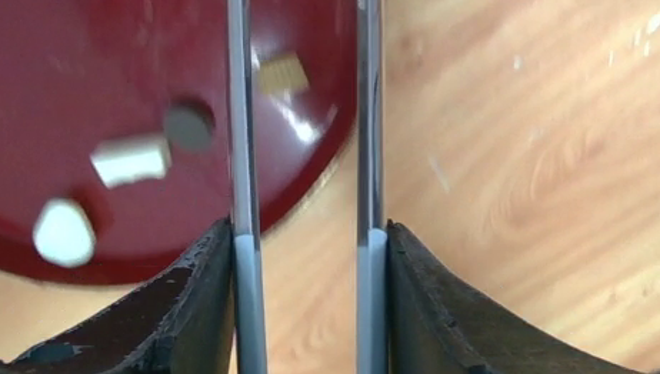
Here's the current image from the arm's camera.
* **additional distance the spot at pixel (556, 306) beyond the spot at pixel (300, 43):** 5.5 cm
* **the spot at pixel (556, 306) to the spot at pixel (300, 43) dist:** 21.0 cm
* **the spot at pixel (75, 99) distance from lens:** 32.1 cm
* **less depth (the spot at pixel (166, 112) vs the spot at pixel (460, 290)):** The spot at pixel (460, 290)
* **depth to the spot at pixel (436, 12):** 30.8 cm
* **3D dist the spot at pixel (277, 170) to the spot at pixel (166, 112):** 6.6 cm
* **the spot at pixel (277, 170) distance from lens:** 33.0 cm
